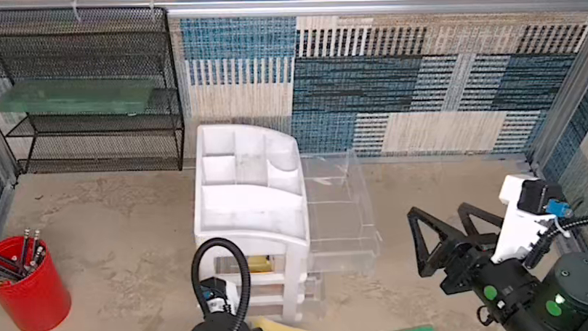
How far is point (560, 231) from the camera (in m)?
0.544
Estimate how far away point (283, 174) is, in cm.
92.6
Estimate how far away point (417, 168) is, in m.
1.233
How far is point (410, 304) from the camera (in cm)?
100.6
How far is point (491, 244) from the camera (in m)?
0.580
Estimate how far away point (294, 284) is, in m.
0.884
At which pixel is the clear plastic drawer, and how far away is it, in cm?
(344, 237), 94.0 cm
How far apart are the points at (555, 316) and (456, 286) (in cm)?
11.5
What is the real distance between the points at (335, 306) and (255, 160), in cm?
30.6
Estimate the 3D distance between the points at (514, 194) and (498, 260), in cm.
7.1
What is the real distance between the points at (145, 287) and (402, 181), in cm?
59.0
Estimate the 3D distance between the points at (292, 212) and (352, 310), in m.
0.247
